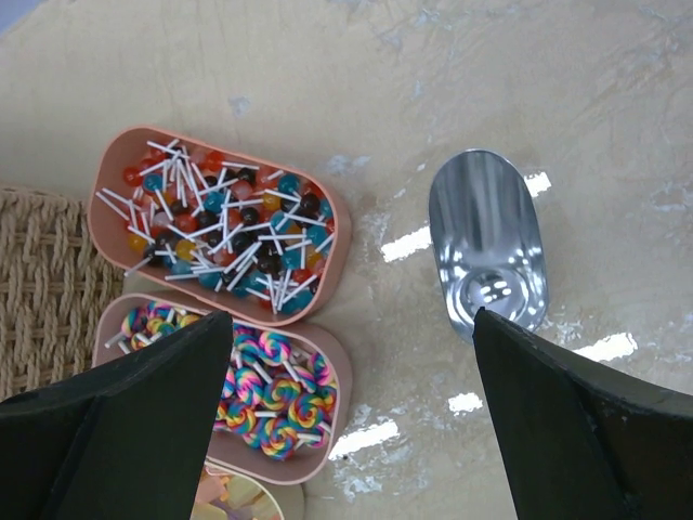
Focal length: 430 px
<question>Which one is closer to the lens, the spot at pixel column 283, row 323 or the spot at pixel column 141, row 373, in this image?
a: the spot at pixel column 283, row 323
b: the spot at pixel column 141, row 373</question>
<answer>b</answer>
<question>Given the spot at pixel column 275, row 274 and the spot at pixel column 188, row 440, return the one farther from the camera.
a: the spot at pixel column 275, row 274
b: the spot at pixel column 188, row 440</question>
<answer>a</answer>
<question>From where the camera stands, is the spot at pixel column 607, row 167 or the spot at pixel column 269, row 44 closer?
a: the spot at pixel column 269, row 44
b: the spot at pixel column 607, row 167</question>
<answer>b</answer>
<question>Camera distance of the spot at pixel column 371, row 67?
a: 295 mm
b: 496 mm
c: 176 mm</question>
<answer>a</answer>
